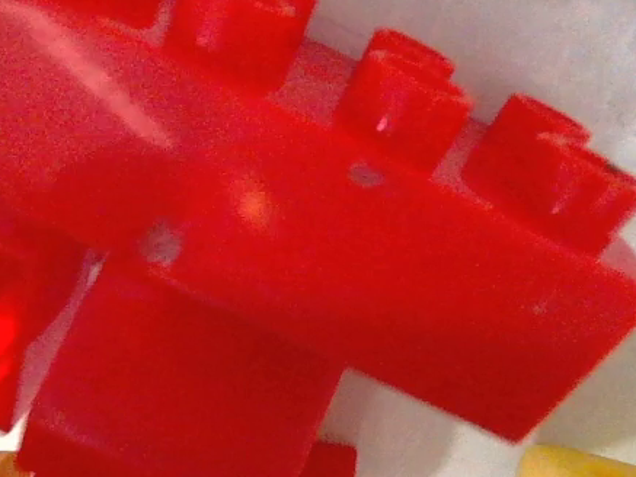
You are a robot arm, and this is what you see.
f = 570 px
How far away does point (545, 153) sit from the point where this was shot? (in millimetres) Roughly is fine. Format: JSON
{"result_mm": 48}
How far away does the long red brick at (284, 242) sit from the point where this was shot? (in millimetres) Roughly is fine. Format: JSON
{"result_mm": 47}
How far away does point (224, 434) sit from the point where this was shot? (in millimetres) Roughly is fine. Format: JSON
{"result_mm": 63}
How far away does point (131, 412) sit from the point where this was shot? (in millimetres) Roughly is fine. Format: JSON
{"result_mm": 63}
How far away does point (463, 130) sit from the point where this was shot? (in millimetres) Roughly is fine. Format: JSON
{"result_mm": 65}
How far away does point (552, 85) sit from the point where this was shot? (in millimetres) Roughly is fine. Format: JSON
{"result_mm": 70}
